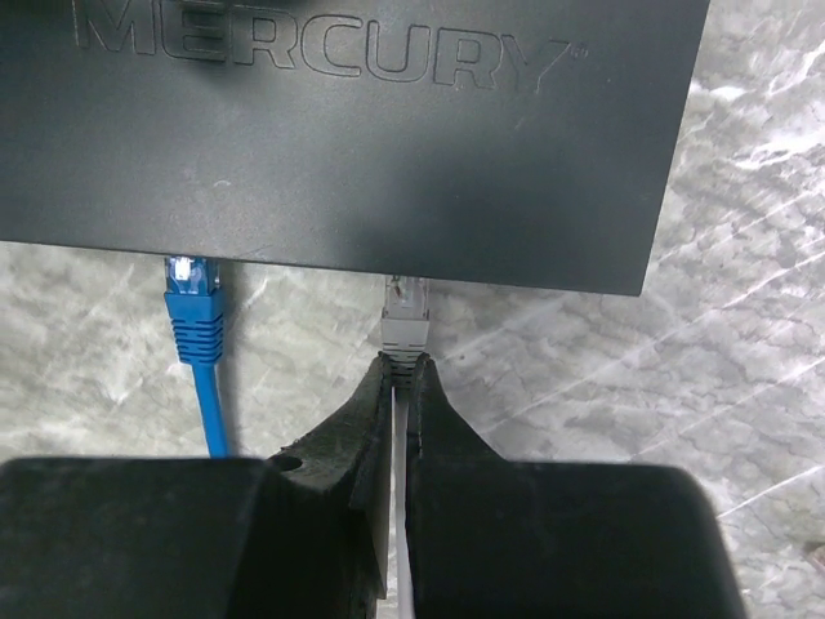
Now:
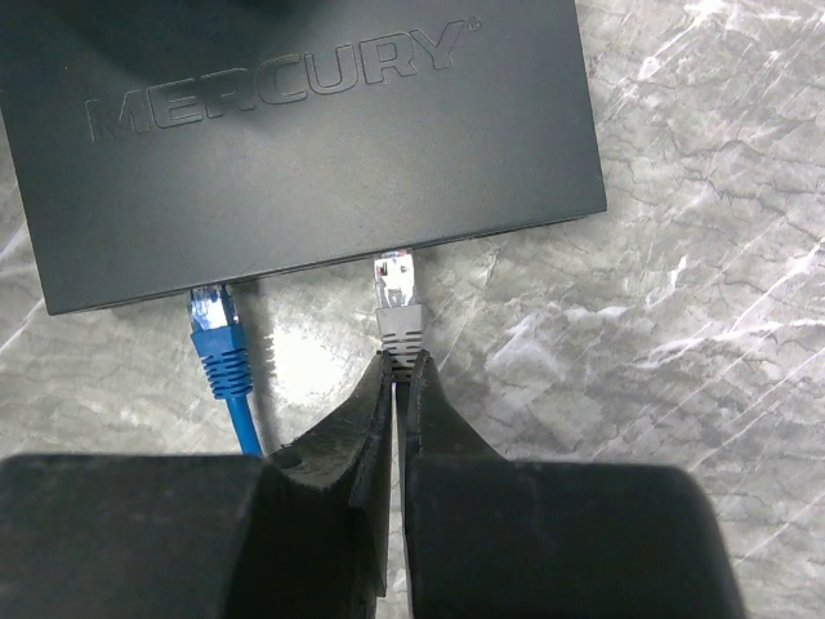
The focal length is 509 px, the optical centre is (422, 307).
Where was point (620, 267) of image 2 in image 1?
[754, 37]
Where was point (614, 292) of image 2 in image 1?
[737, 68]
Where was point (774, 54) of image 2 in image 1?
out of view
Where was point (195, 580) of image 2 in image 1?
on the gripper
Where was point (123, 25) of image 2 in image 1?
out of view
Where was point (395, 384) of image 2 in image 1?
on the gripper
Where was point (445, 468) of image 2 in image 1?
on the gripper
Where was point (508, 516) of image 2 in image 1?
on the gripper
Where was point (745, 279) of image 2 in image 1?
out of view
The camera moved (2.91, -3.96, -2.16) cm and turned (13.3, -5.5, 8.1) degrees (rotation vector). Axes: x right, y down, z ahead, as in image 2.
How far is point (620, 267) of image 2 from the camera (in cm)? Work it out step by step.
Match in image 1: (754, 37)
Lens distortion: small
Without the rotation = (754, 37) rotated by (-13.3, 5.5, -8.1) degrees = (757, 118)
Shift in y = 118 - 267 = -149 px
Pixels from centre = 118 - 307 = -189 px
Depth = (focal length × move down - pixels from centre × move ahead) / shift = (509 × (-3.96) - (-189) × (-2.16)) / (-149) = (-2015.64 - 408.24) / (-149) = -2423.88 / (-149) = 16.3 cm
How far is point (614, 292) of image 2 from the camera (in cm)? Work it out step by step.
Match in image 1: (737, 68)
Lens distortion: small
Without the rotation = (737, 68) rotated by (-13.3, 5.5, -8.1) degrees = (748, 147)
Shift in y = 147 - 292 = -145 px
Pixels from centre = 147 - 307 = -160 px
Depth = (focal length × move down - pixels from centre × move ahead) / shift = (509 × (-3.96) - (-160) × (-2.16)) / (-145) = (-2015.64 - 345.6) / (-145) = -2361.24 / (-145) = 16.3 cm
